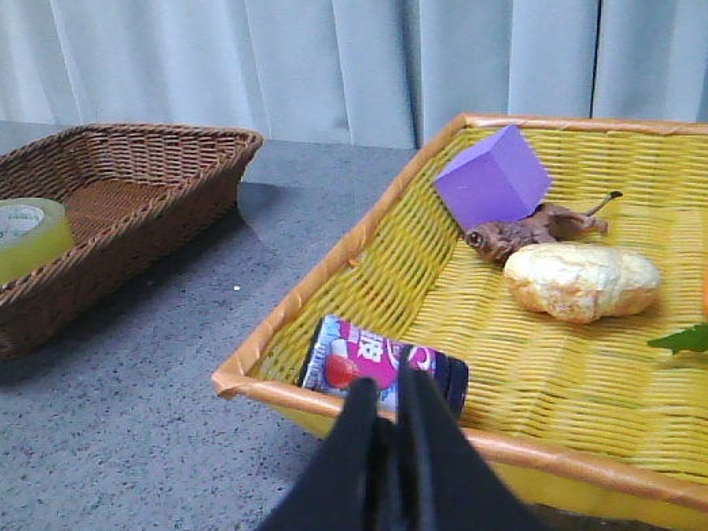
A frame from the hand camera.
the spot at (x=465, y=37) distance to camera: 69.5 centimeters
camera proximity the spot at (x=646, y=35) vs the spot at (x=253, y=123): the spot at (x=646, y=35)
closer to viewer the spot at (x=486, y=179) vs the spot at (x=302, y=520): the spot at (x=302, y=520)
